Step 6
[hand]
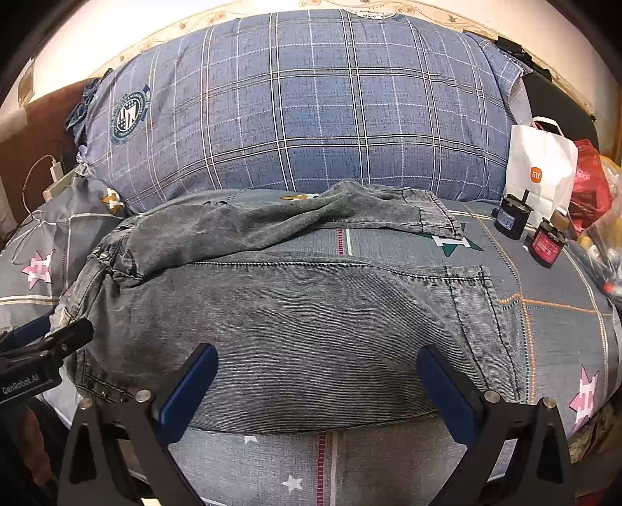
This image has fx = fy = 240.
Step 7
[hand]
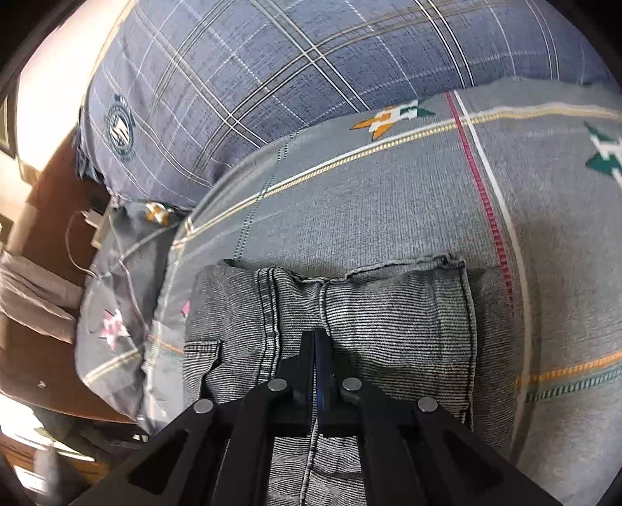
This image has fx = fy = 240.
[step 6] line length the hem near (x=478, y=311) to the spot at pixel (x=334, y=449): 19.7 centimeters
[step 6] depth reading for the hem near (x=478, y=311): 21.2 centimeters
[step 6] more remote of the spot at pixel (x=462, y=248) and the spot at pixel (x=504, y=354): The spot at pixel (x=462, y=248)
